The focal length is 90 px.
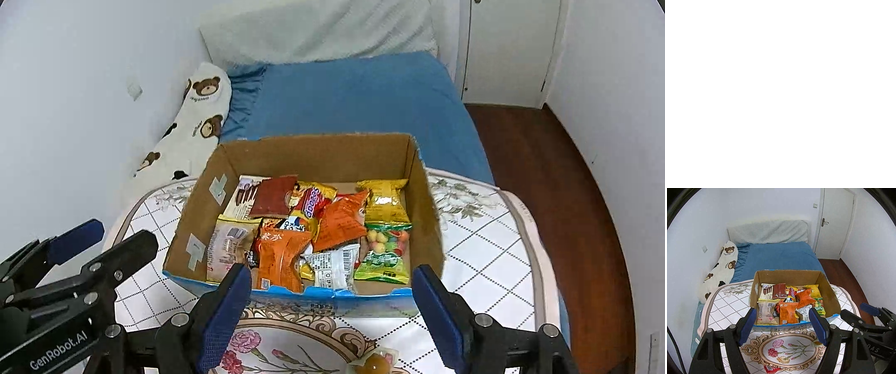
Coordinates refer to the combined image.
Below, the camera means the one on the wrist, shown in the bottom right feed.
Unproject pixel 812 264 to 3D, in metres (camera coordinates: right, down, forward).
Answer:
(0.392, -0.280, 1.109)

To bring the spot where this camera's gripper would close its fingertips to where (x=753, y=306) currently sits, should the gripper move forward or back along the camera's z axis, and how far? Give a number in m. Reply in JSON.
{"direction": "forward", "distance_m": 0.193}

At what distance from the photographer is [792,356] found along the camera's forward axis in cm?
27.4

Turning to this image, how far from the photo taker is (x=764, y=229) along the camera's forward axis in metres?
1.32

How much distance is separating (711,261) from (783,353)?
1352 mm

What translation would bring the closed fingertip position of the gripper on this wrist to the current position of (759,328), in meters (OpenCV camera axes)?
(-0.081, 0.114, 0.139)

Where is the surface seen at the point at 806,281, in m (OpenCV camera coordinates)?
(0.131, -0.024, 0.473)

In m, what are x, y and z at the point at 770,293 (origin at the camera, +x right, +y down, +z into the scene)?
(-0.055, 0.038, 0.404)

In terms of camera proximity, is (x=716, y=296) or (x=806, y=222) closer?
(x=716, y=296)

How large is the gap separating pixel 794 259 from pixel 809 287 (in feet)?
2.68

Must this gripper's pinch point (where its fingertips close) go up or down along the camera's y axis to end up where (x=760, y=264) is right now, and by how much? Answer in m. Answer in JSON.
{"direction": "up", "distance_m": 0.307}

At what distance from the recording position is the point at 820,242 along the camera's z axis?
1674mm

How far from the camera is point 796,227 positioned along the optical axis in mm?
1335

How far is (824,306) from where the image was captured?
394mm

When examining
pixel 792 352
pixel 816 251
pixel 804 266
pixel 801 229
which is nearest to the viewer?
pixel 792 352

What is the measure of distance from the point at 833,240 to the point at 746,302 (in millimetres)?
2158

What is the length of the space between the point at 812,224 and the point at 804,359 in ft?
6.33

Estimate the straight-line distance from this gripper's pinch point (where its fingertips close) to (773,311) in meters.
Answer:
0.23

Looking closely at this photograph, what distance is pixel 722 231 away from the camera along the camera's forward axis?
1.03 metres

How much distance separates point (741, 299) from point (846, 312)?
417 mm

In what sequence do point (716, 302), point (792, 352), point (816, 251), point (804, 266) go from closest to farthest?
point (792, 352)
point (716, 302)
point (804, 266)
point (816, 251)

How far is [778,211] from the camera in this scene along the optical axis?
1.12m

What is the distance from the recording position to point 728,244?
1.14m

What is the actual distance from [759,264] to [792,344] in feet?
3.34

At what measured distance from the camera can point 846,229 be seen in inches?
52.43

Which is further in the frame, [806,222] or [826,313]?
[806,222]

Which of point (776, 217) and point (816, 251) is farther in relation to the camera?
point (816, 251)
